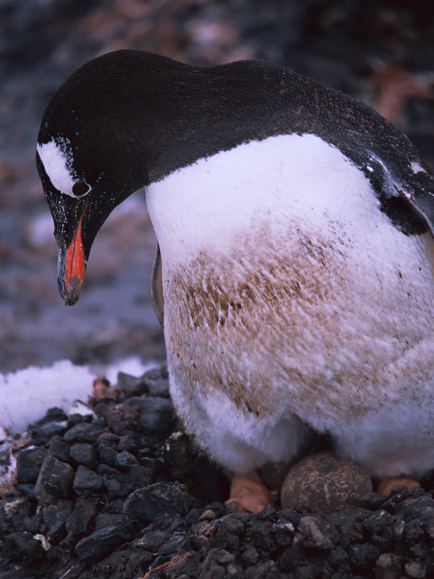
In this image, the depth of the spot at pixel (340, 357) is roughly 56.2 centimeters.
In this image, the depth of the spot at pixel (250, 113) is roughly 57.2 centimeters.
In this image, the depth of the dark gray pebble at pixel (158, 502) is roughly 57.9 centimeters.
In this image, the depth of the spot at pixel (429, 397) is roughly 57.5 centimeters.
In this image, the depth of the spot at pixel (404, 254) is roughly 56.9 centimeters.
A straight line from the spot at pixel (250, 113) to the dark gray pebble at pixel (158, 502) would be 28.3 centimeters long.
